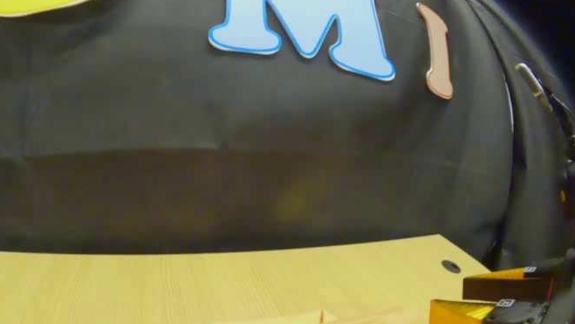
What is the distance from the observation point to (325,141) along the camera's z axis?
47.9 cm

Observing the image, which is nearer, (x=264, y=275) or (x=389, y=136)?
(x=264, y=275)

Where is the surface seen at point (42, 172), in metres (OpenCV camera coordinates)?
(-0.359, -0.002, 0.300)

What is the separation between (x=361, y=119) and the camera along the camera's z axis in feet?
1.635

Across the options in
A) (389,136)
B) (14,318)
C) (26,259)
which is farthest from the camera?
(389,136)

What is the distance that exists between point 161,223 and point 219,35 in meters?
0.352

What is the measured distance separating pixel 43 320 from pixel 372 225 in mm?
619

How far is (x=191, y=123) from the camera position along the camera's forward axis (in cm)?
38.6

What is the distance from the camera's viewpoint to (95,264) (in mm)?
309

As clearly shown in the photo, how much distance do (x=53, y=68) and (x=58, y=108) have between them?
77 mm

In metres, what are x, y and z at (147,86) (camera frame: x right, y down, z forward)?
(-0.186, -0.131, 0.353)

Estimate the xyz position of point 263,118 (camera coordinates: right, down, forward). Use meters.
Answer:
(-0.034, -0.076, 0.428)

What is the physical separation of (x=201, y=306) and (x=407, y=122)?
1.765ft

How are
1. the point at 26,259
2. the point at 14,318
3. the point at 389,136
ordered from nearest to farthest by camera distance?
the point at 14,318, the point at 26,259, the point at 389,136

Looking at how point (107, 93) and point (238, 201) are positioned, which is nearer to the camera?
point (107, 93)

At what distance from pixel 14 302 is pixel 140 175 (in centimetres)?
28.2

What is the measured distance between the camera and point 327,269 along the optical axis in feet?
1.427

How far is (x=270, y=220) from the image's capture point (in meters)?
0.475

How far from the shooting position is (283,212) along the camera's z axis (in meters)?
0.481

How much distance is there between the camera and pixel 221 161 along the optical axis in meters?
0.415

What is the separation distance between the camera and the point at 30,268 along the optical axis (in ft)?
0.802

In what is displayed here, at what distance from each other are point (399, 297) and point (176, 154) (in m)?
0.437

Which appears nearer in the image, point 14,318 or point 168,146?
point 14,318
